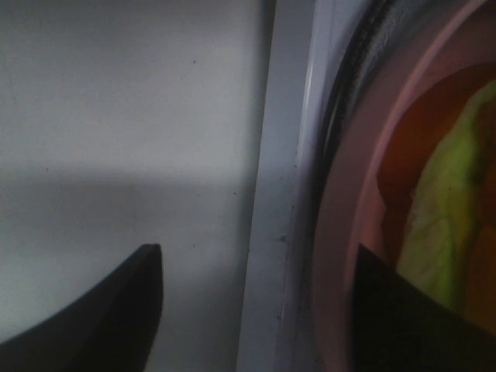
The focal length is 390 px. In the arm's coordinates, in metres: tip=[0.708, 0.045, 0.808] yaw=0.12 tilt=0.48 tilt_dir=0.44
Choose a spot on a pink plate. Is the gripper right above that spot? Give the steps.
Pink plate: at (346, 233)
Going straight down, the gripper lands at: (183, 212)
Error right in the image ≈ 0.024 m
Error up in the image ≈ 0.013 m, ignoring height (the point only appears below the landing spot because of the viewpoint)
Image right, in the arm's axes = (cos(yaw), sin(yaw)) = (cos(0.12), sin(0.12)) = (0.993, 0.120)
Image up, in the arm's axes = (-sin(yaw), cos(yaw)) = (-0.120, 0.993)
Move = error right × image right + error up × image up = 0.024 × (0.993, 0.120) + 0.013 × (-0.120, 0.993) = (0.022, 0.016) m
Goal = tip + move = (0.708, 0.045) + (0.022, 0.016) = (0.730, 0.061) m
Distance to move = √(0.022² + 0.016²) = 0.027 m
Lined up (within 0.02 m)? 0.027 ≥ 0.02, so no
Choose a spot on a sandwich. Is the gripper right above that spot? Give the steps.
Sandwich: at (443, 233)
Going straight down, the gripper lands at: (183, 212)
Error right in the image ≈ 0.069 m
Error up in the image ≈ 0.006 m, ignoring height (the point only appears below the landing spot because of the viewpoint)
Image right, in the arm's axes = (cos(yaw), sin(yaw)) = (cos(0.12), sin(0.12)) = (0.993, 0.120)
Image up, in the arm's axes = (-sin(yaw), cos(yaw)) = (-0.120, 0.993)
Move = error right × image right + error up × image up = 0.069 × (0.993, 0.120) + 0.006 × (-0.120, 0.993) = (0.068, 0.014) m
Goal = tip + move = (0.708, 0.045) + (0.068, 0.014) = (0.776, 0.059) m
Distance to move = √(0.068² + 0.014²) = 0.069 m
Lined up (within 0.02 m)? 0.069 ≥ 0.02, so no
